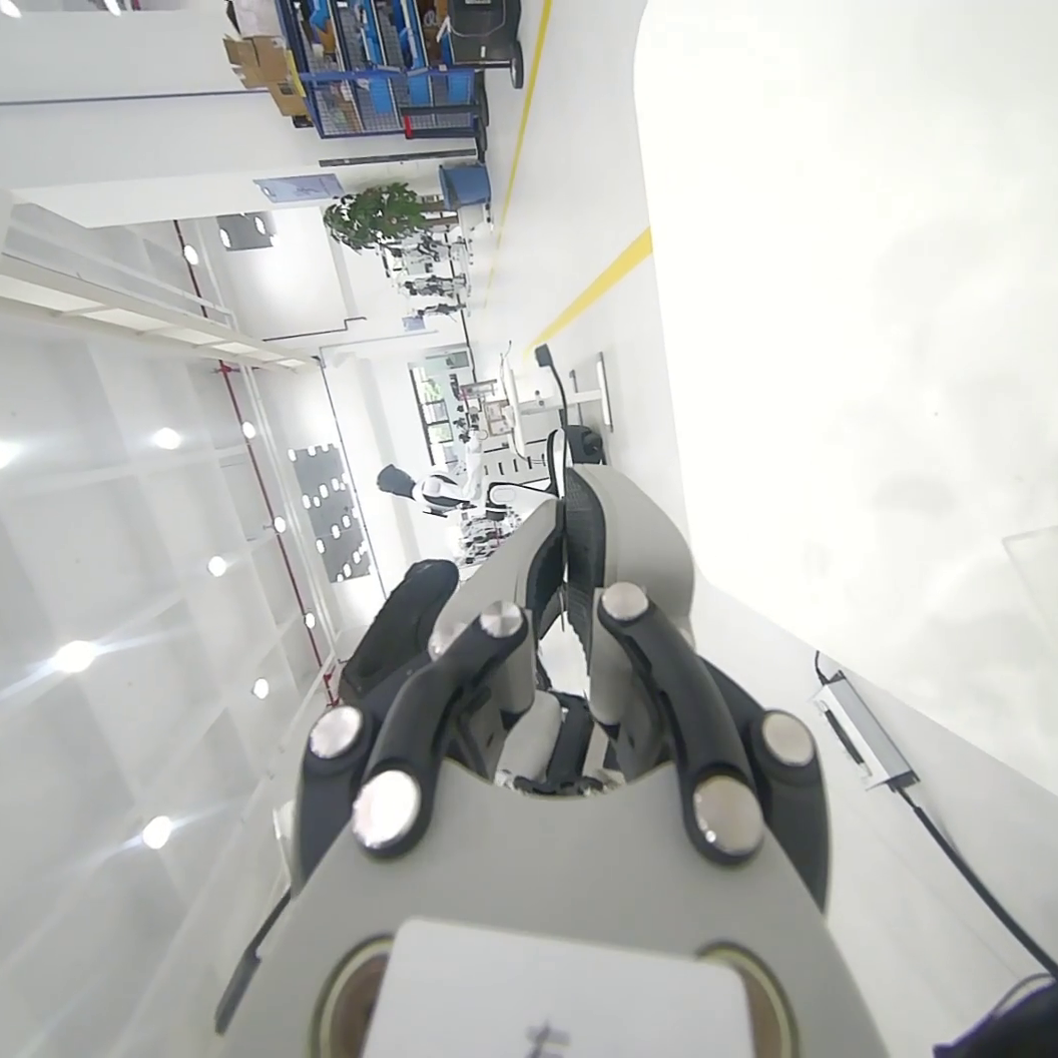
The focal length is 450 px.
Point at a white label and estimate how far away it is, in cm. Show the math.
Location: (463, 990)
Edges: (382, 988), (742, 988)
Span in pixels = 742 - 382 = 360 px
Real span ≈ 3.4 cm
Depth = focal length · real span / span in pixels = 450 · 3.4 / 360 = 4.2 cm
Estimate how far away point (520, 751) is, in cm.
19.8
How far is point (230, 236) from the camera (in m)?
5.949
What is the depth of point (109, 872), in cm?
338.5
